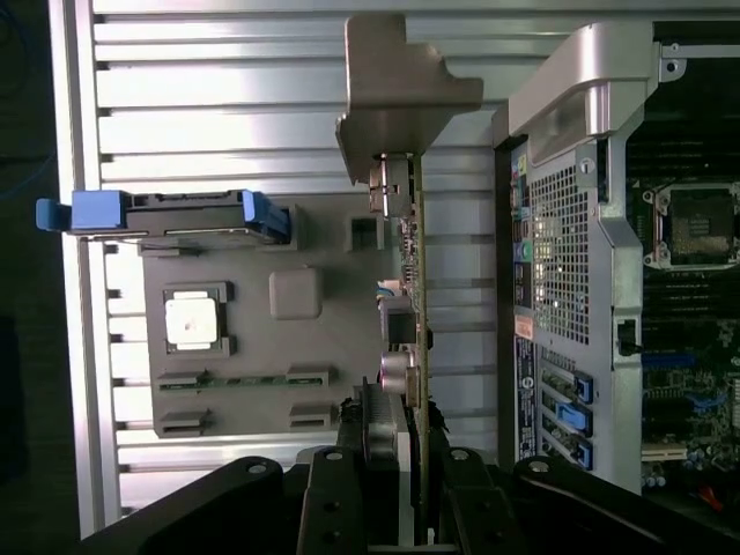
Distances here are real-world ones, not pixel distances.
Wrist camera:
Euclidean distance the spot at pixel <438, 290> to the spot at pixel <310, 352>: 12.7 centimeters
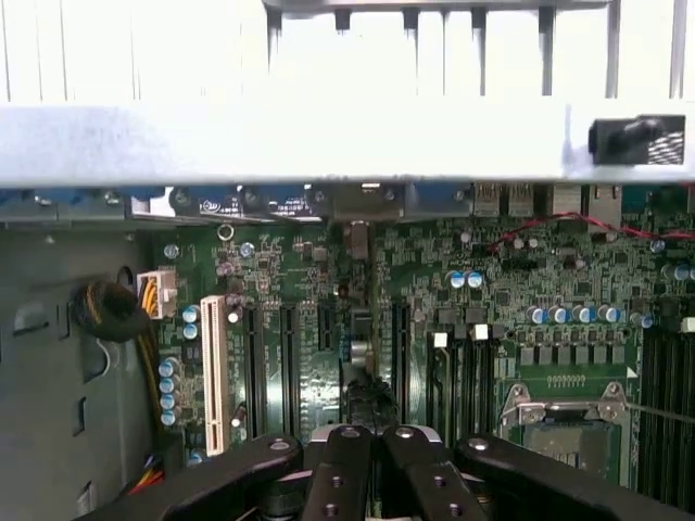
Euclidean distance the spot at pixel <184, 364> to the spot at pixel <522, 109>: 21.3 centimeters
